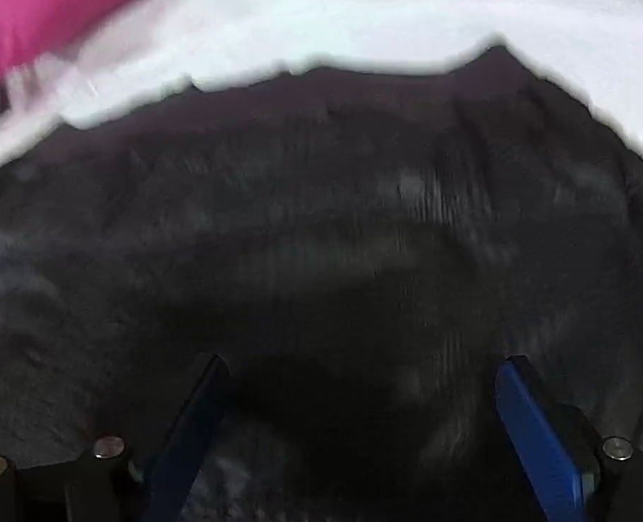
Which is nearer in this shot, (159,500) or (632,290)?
(159,500)

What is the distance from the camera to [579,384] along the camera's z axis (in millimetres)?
125

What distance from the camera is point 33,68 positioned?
53.9 centimetres

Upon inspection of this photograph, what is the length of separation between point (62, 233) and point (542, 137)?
0.261 meters

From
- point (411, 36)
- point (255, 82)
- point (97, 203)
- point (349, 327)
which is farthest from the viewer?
point (411, 36)

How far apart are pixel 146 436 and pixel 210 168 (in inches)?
6.40

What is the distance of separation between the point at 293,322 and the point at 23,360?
12.1 centimetres

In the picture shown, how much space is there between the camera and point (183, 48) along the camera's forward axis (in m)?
0.477

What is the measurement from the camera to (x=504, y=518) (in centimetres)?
10.1

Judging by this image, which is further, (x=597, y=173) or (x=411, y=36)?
(x=411, y=36)

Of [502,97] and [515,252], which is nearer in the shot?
[515,252]

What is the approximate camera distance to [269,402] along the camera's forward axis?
13.2 cm

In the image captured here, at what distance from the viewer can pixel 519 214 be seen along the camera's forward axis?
0.177 m

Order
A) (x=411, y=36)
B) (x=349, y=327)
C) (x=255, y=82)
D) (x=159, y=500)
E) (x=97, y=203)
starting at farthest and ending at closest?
(x=411, y=36) > (x=255, y=82) > (x=97, y=203) > (x=349, y=327) > (x=159, y=500)

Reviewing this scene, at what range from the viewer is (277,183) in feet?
0.655

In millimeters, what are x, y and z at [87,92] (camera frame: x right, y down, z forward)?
(-302, -207, 469)

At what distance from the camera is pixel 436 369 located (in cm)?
13.0

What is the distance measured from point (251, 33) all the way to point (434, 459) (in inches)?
18.87

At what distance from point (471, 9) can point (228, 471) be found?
1.557ft

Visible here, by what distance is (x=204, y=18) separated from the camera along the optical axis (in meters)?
0.502

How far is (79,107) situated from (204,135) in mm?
317

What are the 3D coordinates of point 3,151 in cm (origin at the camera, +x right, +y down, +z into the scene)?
(-39.8, -12.8, 42.7)

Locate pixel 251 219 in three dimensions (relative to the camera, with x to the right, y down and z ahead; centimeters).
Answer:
(-3.0, -1.7, 18.4)
